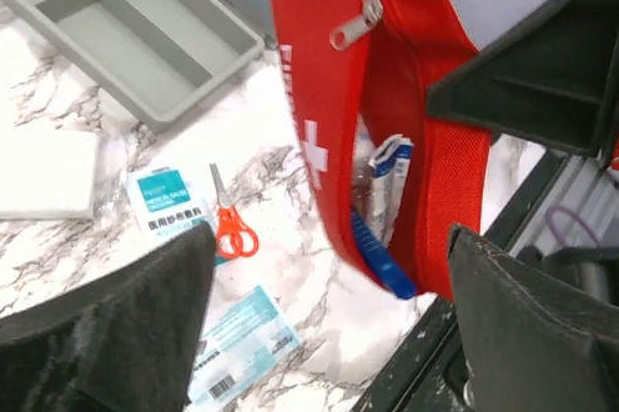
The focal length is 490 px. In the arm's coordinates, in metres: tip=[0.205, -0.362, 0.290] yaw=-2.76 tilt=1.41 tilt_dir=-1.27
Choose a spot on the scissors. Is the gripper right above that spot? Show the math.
Scissors: pixel (231, 232)
Going straight down, the gripper lands at: (187, 366)
Gap right in the picture ≈ 0.020 m
Gap up in the picture ≈ 0.109 m
Picture right, in the arm's axes = (cos(yaw), sin(yaw)) = (cos(-2.76), sin(-2.76)) = (-0.928, -0.372)
Picture up, in the arm's axes = (-sin(yaw), cos(yaw)) = (0.372, -0.928)
Move = gap right · picture right + gap up · picture up = 0.020 · (-0.928, -0.372) + 0.109 · (0.372, -0.928) = (0.022, -0.109) m
Target = tip + move = (0.205, -0.362) + (0.022, -0.109) = (0.227, -0.471) m
Distance to move = √(0.022² + (-0.109)²) = 0.111 m
Lined up (within 0.02 m)? 0.111 ≥ 0.02, so no
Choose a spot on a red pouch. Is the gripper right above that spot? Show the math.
Red pouch: pixel (370, 30)
Going straight down, the gripper lands at: (187, 366)
Gap right in the picture ≈ 0.024 m
Gap up in the picture ≈ 0.107 m
Picture right, in the arm's axes = (cos(yaw), sin(yaw)) = (cos(-2.76), sin(-2.76)) = (-0.928, -0.372)
Picture up, in the arm's axes = (-sin(yaw), cos(yaw)) = (0.372, -0.928)
Move = gap right · picture right + gap up · picture up = 0.024 · (-0.928, -0.372) + 0.107 · (0.372, -0.928) = (0.018, -0.108) m
Target = tip + move = (0.205, -0.362) + (0.018, -0.108) = (0.223, -0.470) m
Distance to move = √(0.018² + (-0.108)²) = 0.109 m
Lined up (within 0.02 m)? 0.109 ≥ 0.02, so no
